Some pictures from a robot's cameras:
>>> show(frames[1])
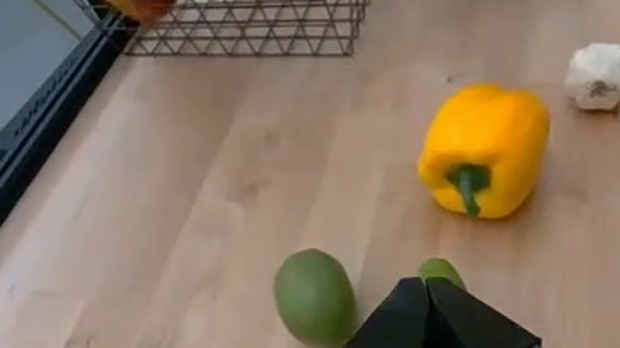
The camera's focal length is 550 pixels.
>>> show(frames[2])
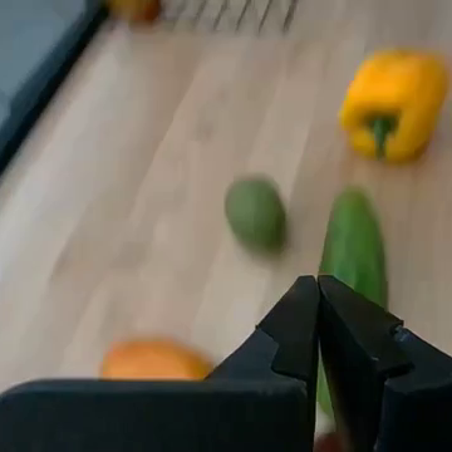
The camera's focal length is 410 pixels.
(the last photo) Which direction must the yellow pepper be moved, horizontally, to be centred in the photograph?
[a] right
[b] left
b
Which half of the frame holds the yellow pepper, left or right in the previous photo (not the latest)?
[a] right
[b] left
a
